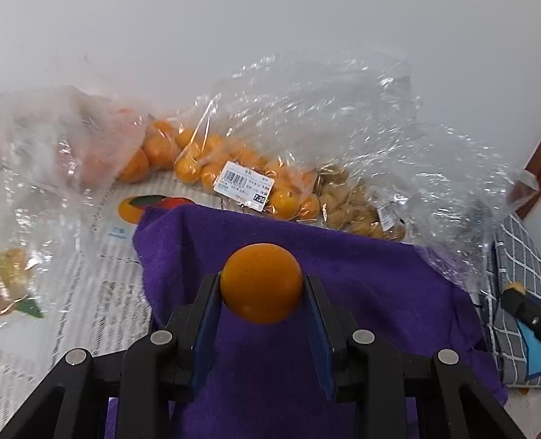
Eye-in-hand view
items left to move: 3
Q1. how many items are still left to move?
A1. 3 items

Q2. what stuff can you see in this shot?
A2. orange fruits, clear plastic bags, purple-lined tray, white labels, black gripper

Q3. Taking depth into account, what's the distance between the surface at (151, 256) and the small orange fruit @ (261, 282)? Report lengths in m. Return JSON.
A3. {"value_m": 0.130}

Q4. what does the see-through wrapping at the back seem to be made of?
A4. thin clear plastic

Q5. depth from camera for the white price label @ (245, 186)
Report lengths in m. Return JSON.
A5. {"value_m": 0.304}

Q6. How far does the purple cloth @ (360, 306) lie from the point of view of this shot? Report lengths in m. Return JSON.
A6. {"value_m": 0.263}

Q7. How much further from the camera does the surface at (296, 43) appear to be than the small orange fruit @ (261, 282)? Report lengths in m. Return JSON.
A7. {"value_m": 0.202}

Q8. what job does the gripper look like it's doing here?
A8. moving a round orange fruit

